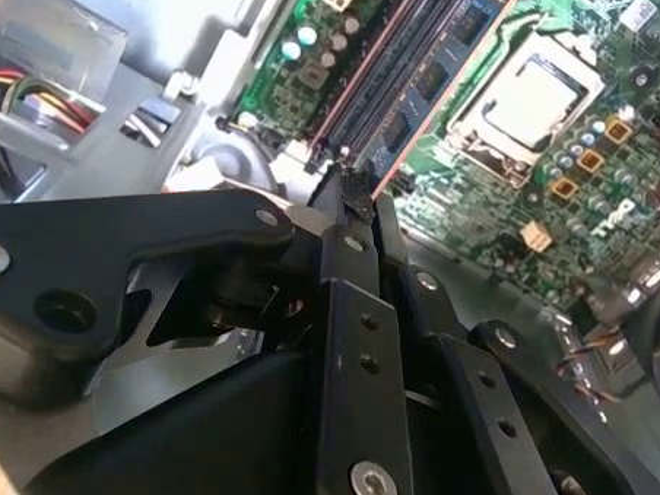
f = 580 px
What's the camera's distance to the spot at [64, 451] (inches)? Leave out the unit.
2.6

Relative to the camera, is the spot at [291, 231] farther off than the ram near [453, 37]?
No

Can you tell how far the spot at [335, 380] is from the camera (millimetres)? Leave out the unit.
76

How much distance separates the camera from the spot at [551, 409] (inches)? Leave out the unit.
4.0

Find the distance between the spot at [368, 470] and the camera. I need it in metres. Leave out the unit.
0.065

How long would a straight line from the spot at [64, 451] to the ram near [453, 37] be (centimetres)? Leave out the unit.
13.9

